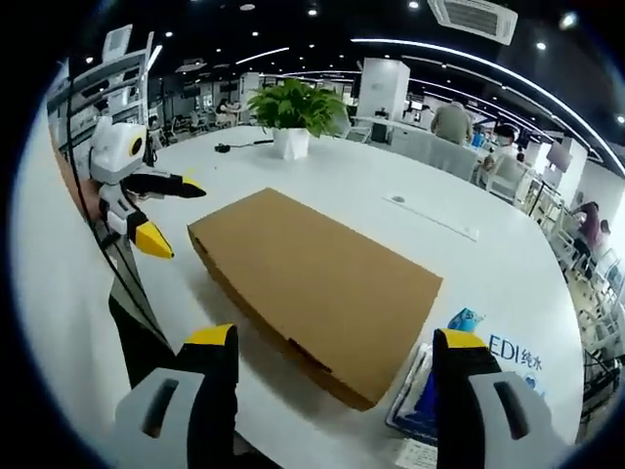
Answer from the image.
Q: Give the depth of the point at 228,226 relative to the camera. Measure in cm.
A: 23.8 cm
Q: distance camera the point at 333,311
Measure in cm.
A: 16.4 cm
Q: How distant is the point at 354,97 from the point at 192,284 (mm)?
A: 6059 mm
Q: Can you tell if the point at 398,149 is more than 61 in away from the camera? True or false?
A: true
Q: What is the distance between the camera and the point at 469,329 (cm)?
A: 13.2 cm
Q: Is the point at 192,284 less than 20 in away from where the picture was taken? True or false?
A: true
